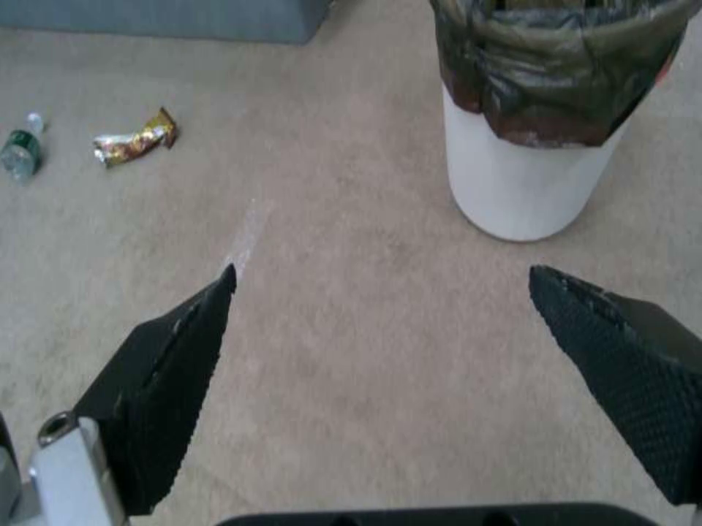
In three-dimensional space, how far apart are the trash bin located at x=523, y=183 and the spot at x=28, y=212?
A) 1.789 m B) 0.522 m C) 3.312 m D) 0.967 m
D)
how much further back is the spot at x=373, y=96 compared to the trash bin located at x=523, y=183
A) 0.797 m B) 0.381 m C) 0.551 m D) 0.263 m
D)
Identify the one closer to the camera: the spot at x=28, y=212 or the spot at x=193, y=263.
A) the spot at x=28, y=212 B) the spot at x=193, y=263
B)
